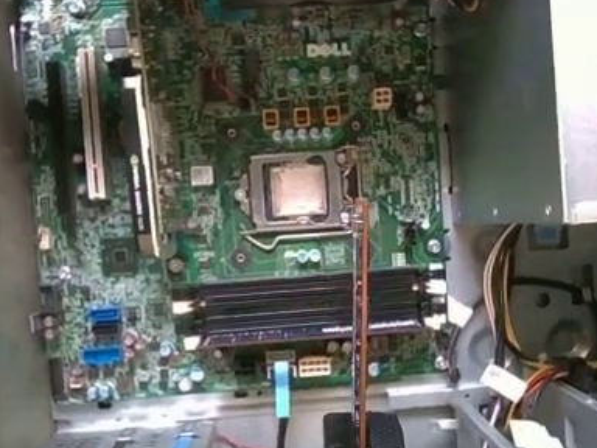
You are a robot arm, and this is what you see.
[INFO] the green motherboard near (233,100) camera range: 0.37 meters
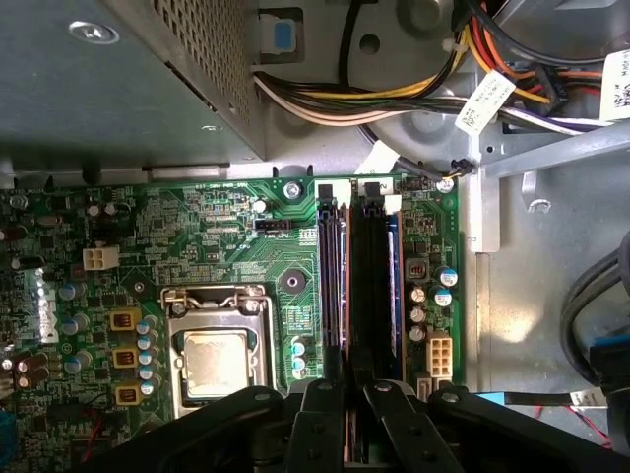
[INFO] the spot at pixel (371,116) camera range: 0.19 meters
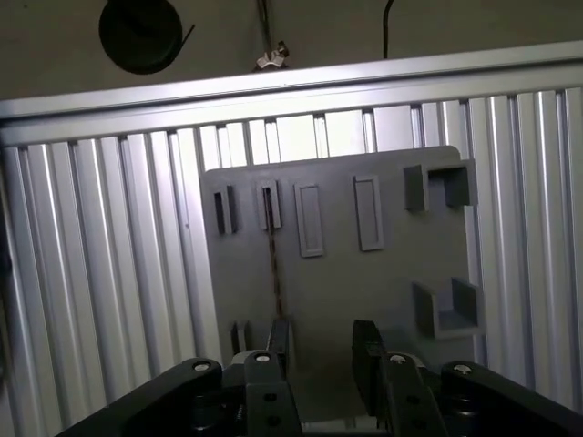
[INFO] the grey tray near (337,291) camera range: 0.29 meters
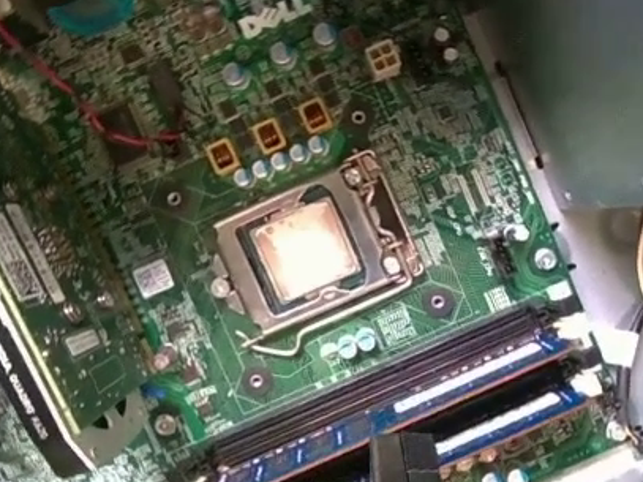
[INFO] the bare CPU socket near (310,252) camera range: 0.23 meters
